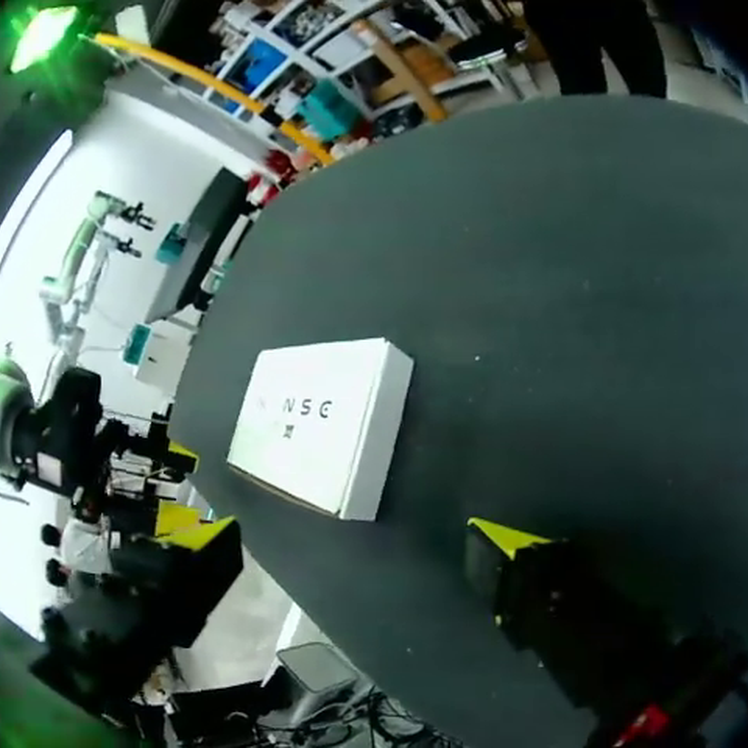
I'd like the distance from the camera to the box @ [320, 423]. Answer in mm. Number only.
286
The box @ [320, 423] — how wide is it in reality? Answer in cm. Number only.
14.7
